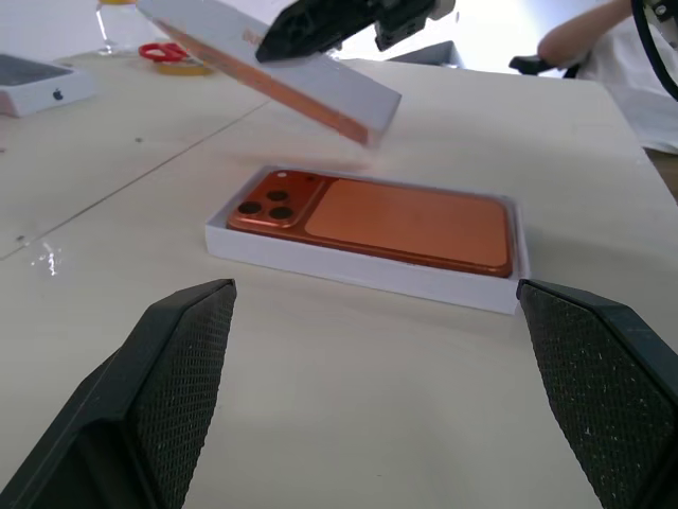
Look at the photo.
**what is the distance from camera to the white box @ (351, 271) minus the distance to the point at (631, 332)
I need it in cm. Digits only.**
15.2

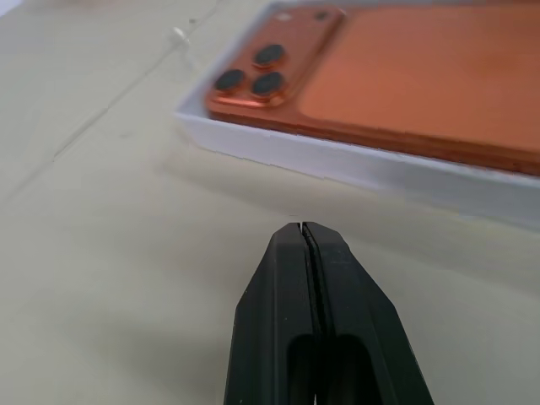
**what is the distance from camera to the point at (245, 162) minus the distance to the smooth white card box @ (354, 164)
I need it in cm. Digits only.**
2.9

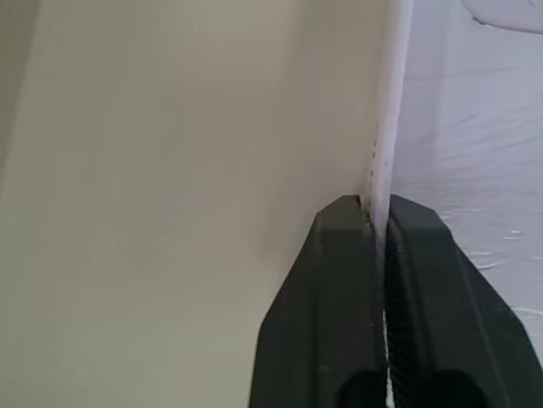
**what is the distance from camera to the point at (274, 158) minus the distance to the point at (416, 302)
I need it in cm. Digits only.**
4.4

